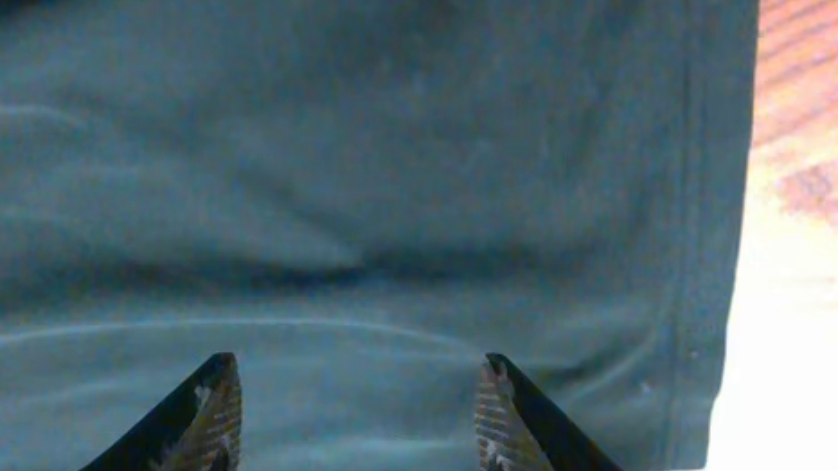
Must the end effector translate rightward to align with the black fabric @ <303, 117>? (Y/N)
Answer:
N
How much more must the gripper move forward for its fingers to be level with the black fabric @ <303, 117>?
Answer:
Something like 110 millimetres.
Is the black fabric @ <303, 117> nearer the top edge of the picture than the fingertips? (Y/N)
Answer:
Y.
